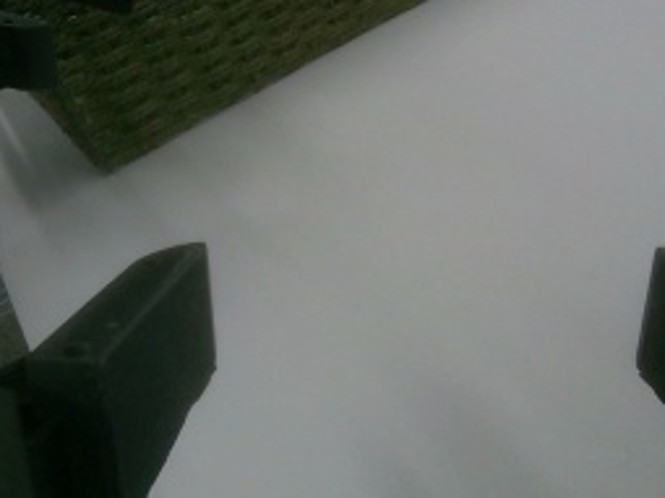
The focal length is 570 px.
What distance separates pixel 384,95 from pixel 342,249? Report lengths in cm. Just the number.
13.2
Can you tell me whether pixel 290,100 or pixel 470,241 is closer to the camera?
pixel 470,241
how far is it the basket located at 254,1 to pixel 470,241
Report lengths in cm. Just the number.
21.6
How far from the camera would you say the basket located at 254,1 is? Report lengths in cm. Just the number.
35.5
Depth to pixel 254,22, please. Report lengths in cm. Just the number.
36.1
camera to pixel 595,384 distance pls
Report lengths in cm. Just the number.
18.9
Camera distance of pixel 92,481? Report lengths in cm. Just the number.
7.0
